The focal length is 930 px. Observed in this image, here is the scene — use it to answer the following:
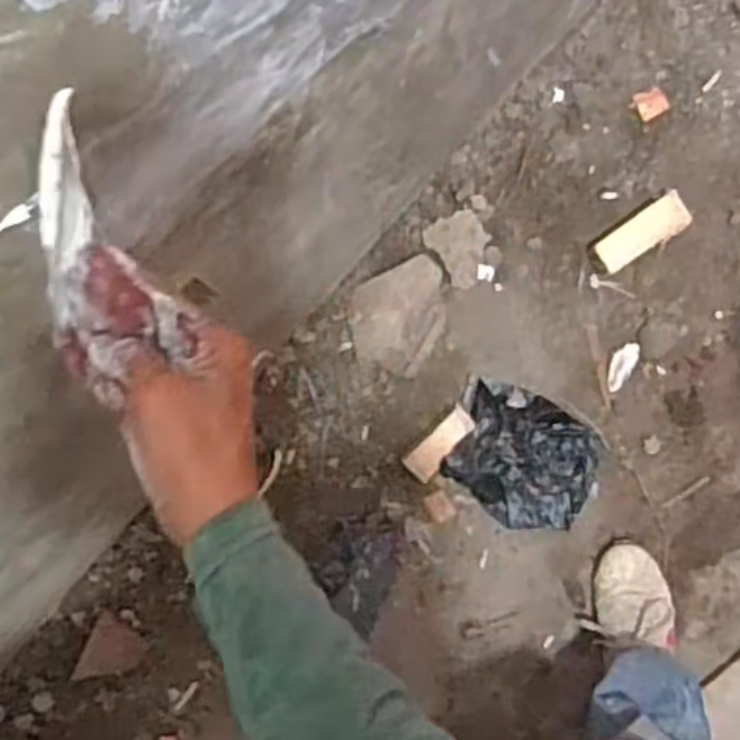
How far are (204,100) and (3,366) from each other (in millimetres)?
215

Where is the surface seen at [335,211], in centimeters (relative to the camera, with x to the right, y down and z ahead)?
(-3.4, -16.3, 96.0)

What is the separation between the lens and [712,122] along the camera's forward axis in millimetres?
1281

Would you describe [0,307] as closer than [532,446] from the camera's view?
Yes

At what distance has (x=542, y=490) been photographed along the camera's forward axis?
4.145 ft

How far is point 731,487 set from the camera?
124.8 cm

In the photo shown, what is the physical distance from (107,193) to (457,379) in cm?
80.0

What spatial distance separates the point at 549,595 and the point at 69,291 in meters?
0.940

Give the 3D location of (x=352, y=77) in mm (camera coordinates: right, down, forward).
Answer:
(-13, -230, 728)

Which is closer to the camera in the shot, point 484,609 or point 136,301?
point 136,301

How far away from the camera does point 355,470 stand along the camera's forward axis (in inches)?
50.71

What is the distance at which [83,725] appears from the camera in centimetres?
129.1

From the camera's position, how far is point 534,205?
1284 mm

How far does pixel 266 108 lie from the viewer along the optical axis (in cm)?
64.7

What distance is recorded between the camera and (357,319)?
1277 millimetres

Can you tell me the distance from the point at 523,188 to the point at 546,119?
0.102 metres

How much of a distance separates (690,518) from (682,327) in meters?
0.261

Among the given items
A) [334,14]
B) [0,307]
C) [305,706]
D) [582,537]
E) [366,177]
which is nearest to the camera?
[305,706]

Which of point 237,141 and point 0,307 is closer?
point 0,307

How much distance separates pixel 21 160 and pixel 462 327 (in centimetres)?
88.3

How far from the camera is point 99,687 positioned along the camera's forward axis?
1.293 metres

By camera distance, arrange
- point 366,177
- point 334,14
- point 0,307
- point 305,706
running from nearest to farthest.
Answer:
1. point 305,706
2. point 0,307
3. point 334,14
4. point 366,177

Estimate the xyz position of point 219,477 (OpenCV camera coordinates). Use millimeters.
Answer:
(-70, 51, 444)
